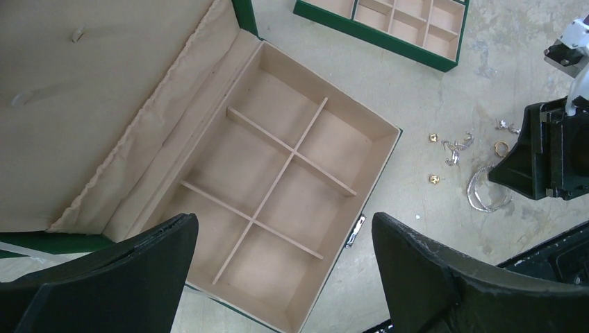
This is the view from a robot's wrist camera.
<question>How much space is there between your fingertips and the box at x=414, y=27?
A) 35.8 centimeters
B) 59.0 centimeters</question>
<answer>A)</answer>
